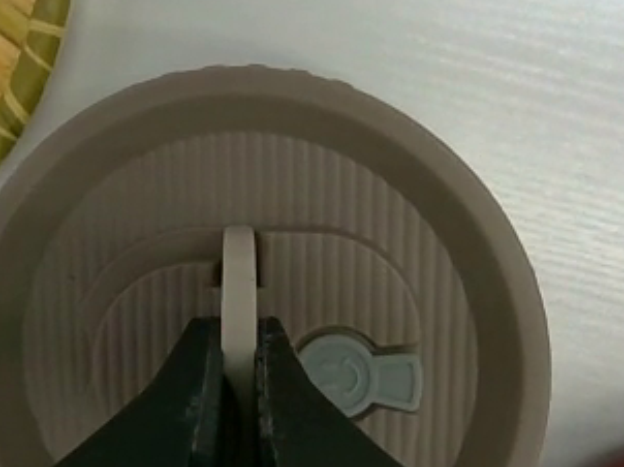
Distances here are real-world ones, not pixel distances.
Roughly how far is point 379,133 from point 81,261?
60 mm

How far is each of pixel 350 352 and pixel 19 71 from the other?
0.340ft

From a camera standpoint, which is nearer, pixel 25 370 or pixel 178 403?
pixel 178 403

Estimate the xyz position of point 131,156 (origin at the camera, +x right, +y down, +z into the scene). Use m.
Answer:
(-0.034, -0.014, 0.147)

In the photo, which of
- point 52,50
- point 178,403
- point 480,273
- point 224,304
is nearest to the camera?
point 178,403

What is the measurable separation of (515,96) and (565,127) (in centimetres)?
1.4

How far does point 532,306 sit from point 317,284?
0.04 meters

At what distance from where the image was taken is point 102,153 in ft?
0.48

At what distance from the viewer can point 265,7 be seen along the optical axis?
20.2 cm

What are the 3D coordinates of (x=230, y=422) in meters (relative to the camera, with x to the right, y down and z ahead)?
(-0.010, 0.022, 0.095)

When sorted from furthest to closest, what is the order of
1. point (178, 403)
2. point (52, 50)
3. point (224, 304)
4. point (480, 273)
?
point (52, 50) → point (480, 273) → point (224, 304) → point (178, 403)

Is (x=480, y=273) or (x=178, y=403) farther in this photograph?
(x=480, y=273)

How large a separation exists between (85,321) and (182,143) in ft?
0.13

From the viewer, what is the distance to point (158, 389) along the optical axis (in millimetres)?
106

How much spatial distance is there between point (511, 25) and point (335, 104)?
76mm

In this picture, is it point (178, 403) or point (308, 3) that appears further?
point (308, 3)

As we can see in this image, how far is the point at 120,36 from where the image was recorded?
8.03 inches

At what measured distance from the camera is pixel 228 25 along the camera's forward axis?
7.99 inches

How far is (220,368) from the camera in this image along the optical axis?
0.12m

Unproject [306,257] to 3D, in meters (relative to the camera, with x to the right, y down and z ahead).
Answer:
(-0.001, 0.004, 0.149)

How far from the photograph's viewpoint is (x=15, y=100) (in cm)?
18.6

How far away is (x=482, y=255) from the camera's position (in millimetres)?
153

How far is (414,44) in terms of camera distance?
0.665 feet
